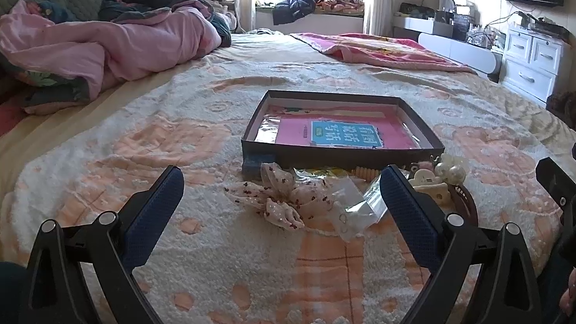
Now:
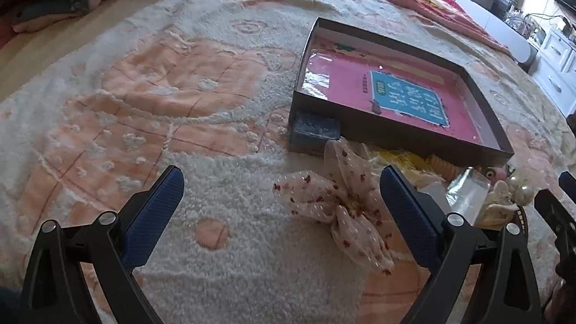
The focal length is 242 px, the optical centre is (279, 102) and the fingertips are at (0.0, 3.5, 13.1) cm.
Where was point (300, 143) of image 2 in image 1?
[249, 173]
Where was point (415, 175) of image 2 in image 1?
[334, 179]
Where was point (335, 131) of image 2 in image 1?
[271, 161]
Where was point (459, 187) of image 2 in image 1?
[376, 183]
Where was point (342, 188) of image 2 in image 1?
[271, 189]
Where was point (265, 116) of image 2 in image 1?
[228, 162]
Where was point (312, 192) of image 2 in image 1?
[249, 192]
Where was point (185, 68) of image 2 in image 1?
[172, 140]
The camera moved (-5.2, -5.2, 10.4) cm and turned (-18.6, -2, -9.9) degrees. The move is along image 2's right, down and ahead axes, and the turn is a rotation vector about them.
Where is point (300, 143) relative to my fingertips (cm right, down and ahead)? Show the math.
Same point in image 1: (249, 173)
Lens distortion: small
With the camera's turn undone = (249, 173) rotated by (18.6, 2, 9.9) degrees = (254, 88)
Disparity in y = 88 − 143 = -55 px
Pixels from centre = 88 − 102 = -14 px
Depth = (focal length × move down − pixels from centre × move ahead) ÷ disparity = (242 × (-5.2) − (-14) × 10.4) ÷ (-55) = (-1258.4 − (-145.6)) ÷ (-55) = -1112.8 ÷ (-55) = 20.2 cm
Right of the camera = (x − centre x) × depth ÷ focal length = (300 − 279) × 20.2 ÷ 242 = 1.8 cm
Down from the camera = (y − centre y) × depth ÷ focal length = (143 − 102) × 20.2 ÷ 242 = 3.4 cm
Offset = (right, down, depth) − fingertips = (1.8, 3.4, 20.2) − (0.0, 3.5, 13.1) = (1.8, -0.1, 7.1) cm
Is that point where the fingertips would close? no
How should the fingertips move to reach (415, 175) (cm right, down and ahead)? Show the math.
Same point in image 1: (334, 179)
Lens distortion: too large to triangulate
Estimated depth ≈ 18.1 cm
Right of the camera ≈ 11.9 cm
Down from the camera ≈ 6.4 cm
Offset = (right, down, depth) − fingertips = (11.9, 6.4, 18.1) − (0.0, 3.5, 13.1) = (11.9, 2.9, 5.0) cm
Is that point where the fingertips would close? no
